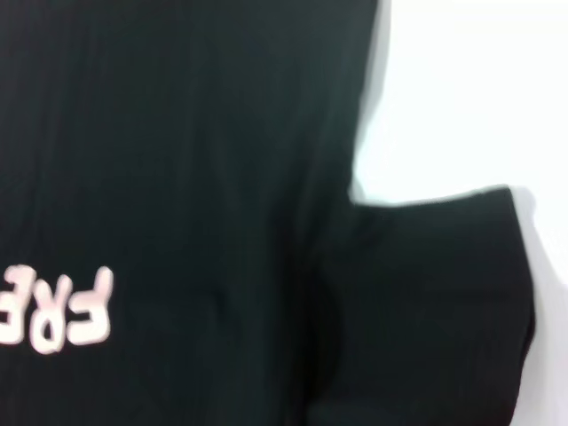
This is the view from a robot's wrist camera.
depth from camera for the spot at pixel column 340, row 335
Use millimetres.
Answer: 269mm.
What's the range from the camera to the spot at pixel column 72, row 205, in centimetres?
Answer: 38.9cm.
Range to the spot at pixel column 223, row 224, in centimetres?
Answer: 32.1cm.
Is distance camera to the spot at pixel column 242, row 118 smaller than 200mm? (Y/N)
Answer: N.
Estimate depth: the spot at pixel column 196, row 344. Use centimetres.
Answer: 30.5cm.
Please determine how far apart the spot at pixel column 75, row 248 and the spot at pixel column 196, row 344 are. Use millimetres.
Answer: 127mm.
